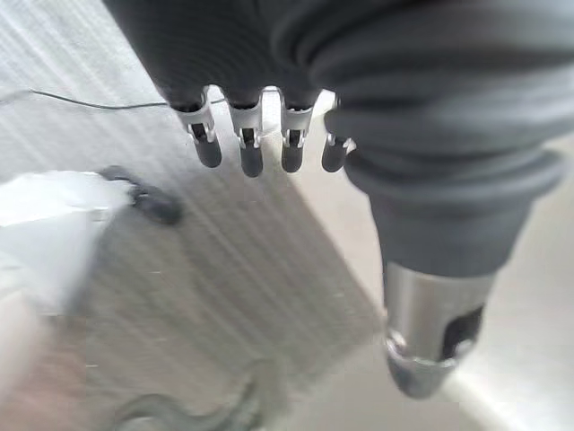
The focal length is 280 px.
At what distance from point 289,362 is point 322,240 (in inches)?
15.67

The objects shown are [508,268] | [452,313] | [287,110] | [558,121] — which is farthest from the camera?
[508,268]

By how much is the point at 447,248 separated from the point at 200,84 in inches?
3.50

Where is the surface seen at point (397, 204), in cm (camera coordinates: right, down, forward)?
(2.3, -0.6, 6.2)

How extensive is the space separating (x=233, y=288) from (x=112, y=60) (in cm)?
56.9

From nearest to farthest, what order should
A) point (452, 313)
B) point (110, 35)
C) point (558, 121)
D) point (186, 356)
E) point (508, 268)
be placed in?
1. point (558, 121)
2. point (452, 313)
3. point (508, 268)
4. point (110, 35)
5. point (186, 356)

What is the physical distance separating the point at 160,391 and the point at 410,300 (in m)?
0.901

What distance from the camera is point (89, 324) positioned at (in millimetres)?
681

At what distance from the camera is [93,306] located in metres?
0.673

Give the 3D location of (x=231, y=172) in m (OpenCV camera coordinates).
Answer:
(-0.150, -0.144, 0.677)

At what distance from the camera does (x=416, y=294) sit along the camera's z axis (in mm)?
77

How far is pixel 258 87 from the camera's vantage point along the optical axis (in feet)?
0.310

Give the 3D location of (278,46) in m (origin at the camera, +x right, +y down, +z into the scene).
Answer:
(-0.003, -0.042, 0.063)

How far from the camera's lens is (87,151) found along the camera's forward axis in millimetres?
588

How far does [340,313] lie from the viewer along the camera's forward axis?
874 millimetres

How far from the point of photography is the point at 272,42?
6.5cm

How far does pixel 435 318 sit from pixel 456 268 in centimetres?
1.9

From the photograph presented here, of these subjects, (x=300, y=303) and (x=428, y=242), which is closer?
(x=428, y=242)

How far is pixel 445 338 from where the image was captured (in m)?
0.085

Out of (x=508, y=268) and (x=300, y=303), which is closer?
(x=508, y=268)

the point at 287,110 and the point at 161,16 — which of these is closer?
the point at 161,16

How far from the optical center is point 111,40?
21.69 inches

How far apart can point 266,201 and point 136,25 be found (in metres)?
0.653
